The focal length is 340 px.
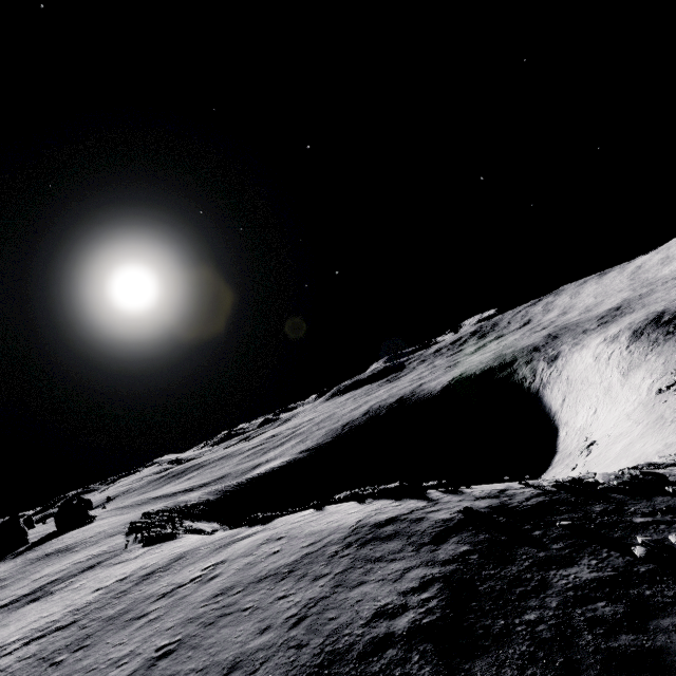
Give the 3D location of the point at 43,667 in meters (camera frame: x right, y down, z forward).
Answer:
(-12.06, 13.49, 13.86)

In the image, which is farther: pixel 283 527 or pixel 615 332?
pixel 615 332

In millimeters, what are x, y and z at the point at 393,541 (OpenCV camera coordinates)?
(2246, 8234, 13688)

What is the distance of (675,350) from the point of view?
50.2m

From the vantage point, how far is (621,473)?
17188 mm

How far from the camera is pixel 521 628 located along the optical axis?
329 inches

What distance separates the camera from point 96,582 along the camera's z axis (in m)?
23.6

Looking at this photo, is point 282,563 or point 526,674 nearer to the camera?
point 526,674

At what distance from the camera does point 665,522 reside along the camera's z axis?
11.9 m

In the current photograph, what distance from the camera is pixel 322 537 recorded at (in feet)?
52.1

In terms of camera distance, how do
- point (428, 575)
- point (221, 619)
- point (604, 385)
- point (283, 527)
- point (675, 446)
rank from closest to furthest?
point (428, 575) < point (221, 619) < point (283, 527) < point (675, 446) < point (604, 385)

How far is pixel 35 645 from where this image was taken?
54.2ft

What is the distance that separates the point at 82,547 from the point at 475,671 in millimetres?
53087

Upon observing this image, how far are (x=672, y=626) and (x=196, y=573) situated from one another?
1852cm

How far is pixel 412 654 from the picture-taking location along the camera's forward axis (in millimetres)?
8344

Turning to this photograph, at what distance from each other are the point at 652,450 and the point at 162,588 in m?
46.7

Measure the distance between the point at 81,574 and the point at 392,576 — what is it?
101ft

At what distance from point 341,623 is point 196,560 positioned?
13227mm

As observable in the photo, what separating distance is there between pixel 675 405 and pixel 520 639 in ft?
167

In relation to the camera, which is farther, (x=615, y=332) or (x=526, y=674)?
(x=615, y=332)

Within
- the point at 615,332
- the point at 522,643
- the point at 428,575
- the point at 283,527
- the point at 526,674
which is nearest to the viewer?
the point at 526,674

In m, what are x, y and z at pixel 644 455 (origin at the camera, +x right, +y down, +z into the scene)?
(32.74, 12.57, 36.06)

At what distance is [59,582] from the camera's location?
28375 mm
